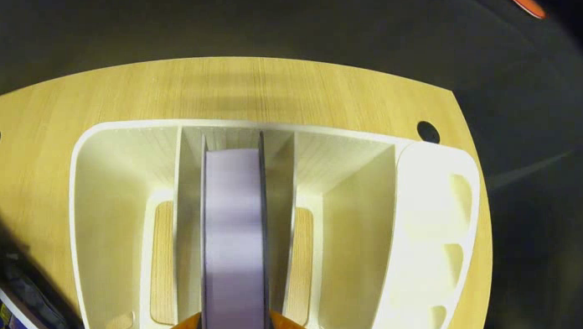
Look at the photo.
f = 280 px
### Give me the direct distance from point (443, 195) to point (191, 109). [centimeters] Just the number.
34.2

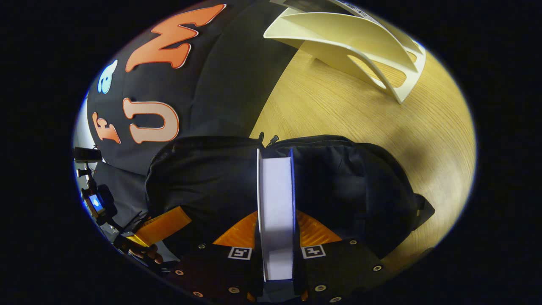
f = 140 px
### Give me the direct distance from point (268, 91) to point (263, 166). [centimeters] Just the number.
50.9

